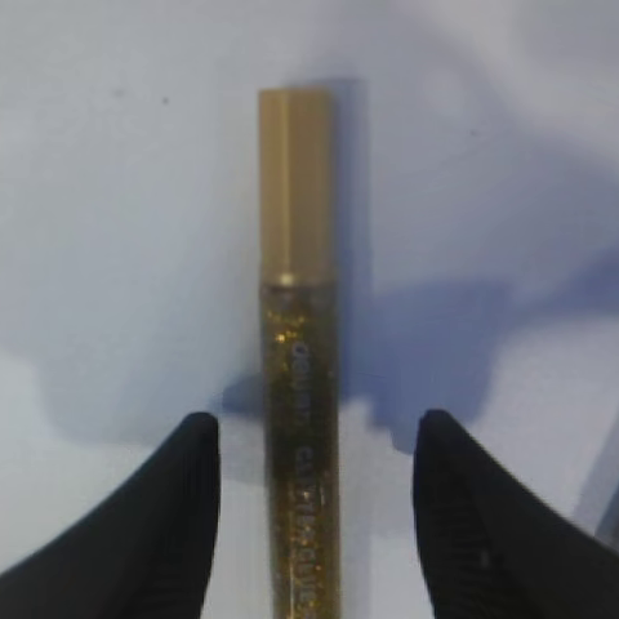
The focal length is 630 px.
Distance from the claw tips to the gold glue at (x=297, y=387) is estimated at 14 millimetres.
